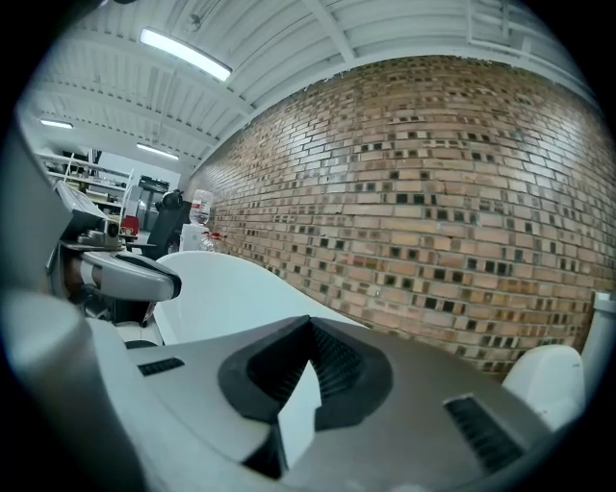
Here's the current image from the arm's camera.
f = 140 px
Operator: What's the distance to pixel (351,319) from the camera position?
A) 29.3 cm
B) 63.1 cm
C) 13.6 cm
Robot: B
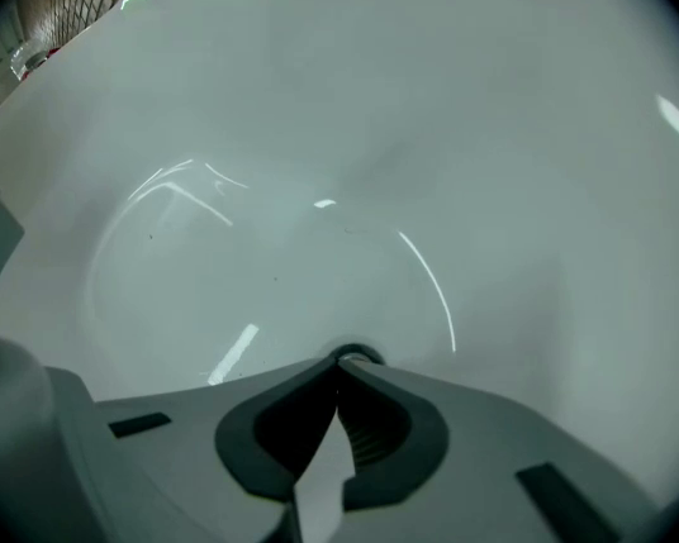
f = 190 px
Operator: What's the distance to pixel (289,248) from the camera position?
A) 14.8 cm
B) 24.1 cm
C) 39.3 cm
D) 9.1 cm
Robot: B
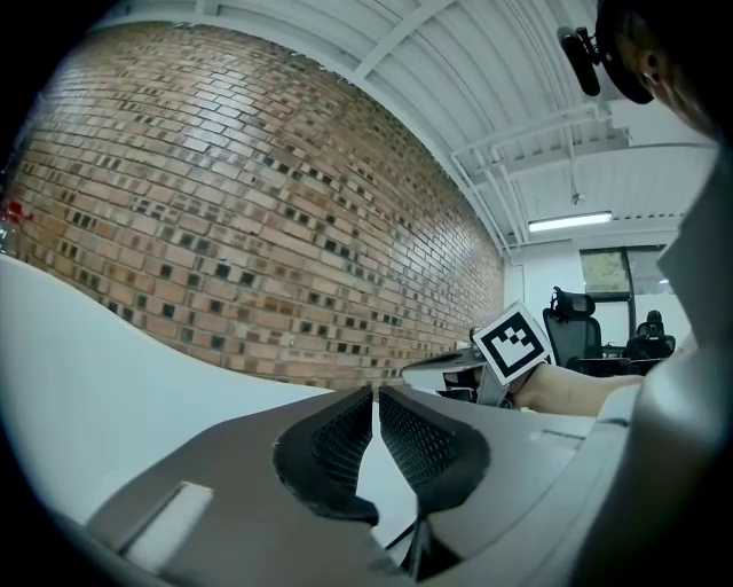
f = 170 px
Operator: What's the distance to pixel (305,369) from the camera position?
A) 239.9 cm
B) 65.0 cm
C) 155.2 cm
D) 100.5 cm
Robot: B
